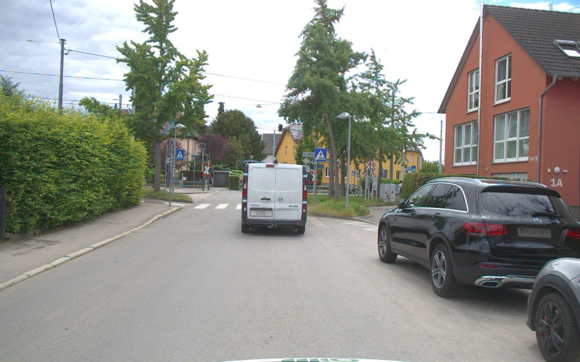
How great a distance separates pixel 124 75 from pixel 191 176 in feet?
126

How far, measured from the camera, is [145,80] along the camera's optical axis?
98.7 feet

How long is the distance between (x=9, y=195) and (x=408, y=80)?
34.2 m

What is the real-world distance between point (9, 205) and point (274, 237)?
629 centimetres

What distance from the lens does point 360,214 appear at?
20294mm

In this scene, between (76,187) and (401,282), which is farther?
(76,187)

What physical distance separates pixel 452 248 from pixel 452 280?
0.40 m

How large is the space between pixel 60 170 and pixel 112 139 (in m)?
4.58

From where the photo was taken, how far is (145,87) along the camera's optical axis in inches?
1182

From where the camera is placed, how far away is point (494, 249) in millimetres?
6045

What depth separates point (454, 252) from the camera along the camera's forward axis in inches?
258

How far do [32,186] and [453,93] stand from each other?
23.3 meters

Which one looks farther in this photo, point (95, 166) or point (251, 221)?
point (95, 166)

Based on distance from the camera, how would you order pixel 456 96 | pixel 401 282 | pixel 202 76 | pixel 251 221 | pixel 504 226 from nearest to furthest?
pixel 504 226, pixel 401 282, pixel 251 221, pixel 456 96, pixel 202 76

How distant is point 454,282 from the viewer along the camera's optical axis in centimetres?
651

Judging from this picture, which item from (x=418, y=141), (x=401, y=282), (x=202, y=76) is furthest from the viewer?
(x=418, y=141)

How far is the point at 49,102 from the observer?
1302 centimetres

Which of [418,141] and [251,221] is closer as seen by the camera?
[251,221]

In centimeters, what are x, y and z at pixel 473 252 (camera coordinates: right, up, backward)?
(225, -90, -614)

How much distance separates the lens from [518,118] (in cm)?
2192

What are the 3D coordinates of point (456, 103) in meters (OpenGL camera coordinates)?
(9.24, 4.07, -27.87)

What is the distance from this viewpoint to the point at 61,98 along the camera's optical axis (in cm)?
2794

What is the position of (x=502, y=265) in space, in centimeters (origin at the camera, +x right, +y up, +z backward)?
(255, -103, -600)
